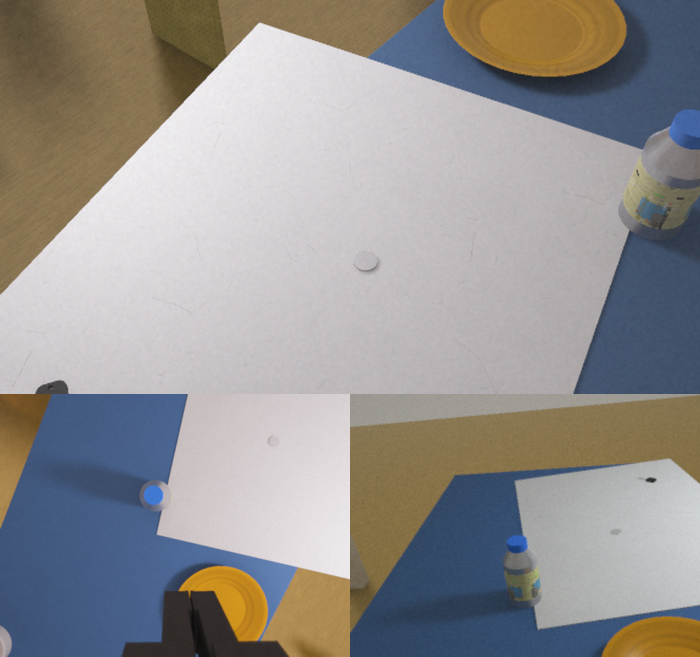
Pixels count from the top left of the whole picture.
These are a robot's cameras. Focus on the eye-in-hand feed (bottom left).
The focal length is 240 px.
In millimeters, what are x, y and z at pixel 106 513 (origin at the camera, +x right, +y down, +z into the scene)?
(-140, -24, 493)

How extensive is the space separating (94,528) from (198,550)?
216 millimetres

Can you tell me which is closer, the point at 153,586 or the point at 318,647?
the point at 153,586

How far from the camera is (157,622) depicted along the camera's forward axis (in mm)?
513

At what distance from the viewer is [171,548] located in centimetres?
49.8

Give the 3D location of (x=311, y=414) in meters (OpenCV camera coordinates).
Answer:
(0.264, -0.214, 0.469)

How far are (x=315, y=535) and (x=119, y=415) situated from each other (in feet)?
1.505

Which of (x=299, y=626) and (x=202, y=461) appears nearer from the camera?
(x=202, y=461)

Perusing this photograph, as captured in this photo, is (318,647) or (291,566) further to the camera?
(318,647)

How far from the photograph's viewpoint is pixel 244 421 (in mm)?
471

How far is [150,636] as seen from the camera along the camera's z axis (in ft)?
1.692

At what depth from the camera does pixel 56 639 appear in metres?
0.519

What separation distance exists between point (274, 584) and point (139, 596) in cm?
28.2

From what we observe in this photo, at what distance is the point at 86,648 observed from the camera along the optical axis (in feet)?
1.706

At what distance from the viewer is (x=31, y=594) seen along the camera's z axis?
20.11 inches

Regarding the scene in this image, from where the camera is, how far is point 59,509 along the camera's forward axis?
0.494 meters

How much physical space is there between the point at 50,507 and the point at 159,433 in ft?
0.874
